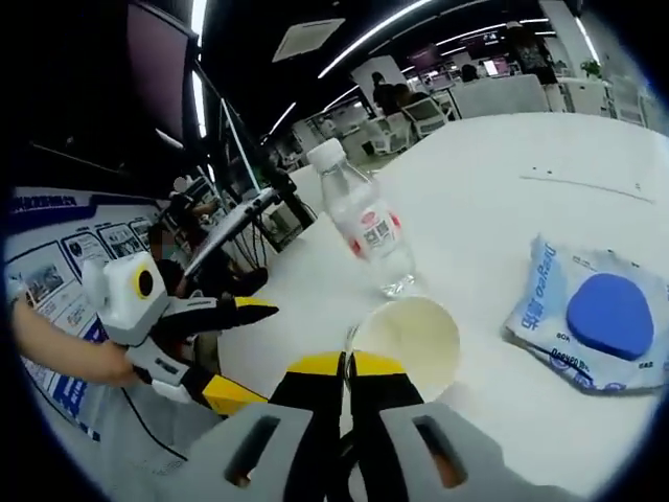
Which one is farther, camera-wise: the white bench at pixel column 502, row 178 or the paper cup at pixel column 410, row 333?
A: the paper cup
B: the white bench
B: the white bench
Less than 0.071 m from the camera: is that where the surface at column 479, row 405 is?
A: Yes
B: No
B: No
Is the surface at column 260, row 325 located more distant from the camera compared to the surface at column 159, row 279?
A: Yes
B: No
A: Yes
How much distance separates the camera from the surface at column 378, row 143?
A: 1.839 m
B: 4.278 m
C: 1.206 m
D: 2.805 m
D: 2.805 m
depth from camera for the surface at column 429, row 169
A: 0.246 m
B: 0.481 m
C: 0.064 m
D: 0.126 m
B: 0.481 m
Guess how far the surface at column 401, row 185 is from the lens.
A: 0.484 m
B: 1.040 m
A: 0.484 m
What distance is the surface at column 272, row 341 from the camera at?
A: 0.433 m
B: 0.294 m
B: 0.294 m
